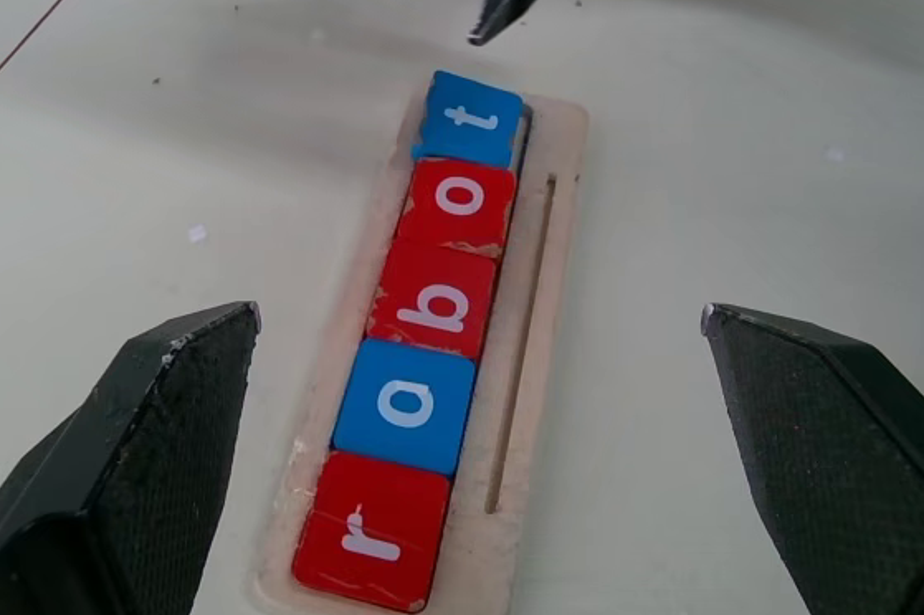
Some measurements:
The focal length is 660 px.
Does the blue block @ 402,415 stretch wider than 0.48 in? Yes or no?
Yes.
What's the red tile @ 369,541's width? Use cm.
Maybe 3.0 cm.
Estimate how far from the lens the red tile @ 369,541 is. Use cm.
The camera is 14.6 cm from the red tile @ 369,541.
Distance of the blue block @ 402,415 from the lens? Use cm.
Estimated at 16.1 cm.
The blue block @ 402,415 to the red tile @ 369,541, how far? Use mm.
approx 30 mm
